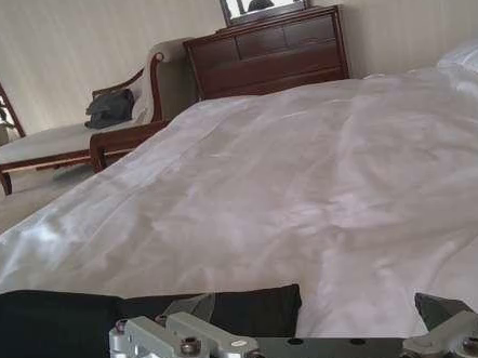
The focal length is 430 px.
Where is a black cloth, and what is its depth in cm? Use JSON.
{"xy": [261, 1], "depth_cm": 332.7}
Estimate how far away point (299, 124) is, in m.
1.055
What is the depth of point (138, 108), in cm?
334.0
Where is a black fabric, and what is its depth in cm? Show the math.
Pixel: (109, 109)
Opposite edges: (88, 115), (133, 102)
Span in pixels = √((133 - 88)² + (115 - 102)²) = 47 px
Physical span ≈ 38.5 cm
Depth = focal length × physical span / span in pixels = 430 × 38.5 / 47 = 352.2 cm
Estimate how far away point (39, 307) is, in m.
0.448
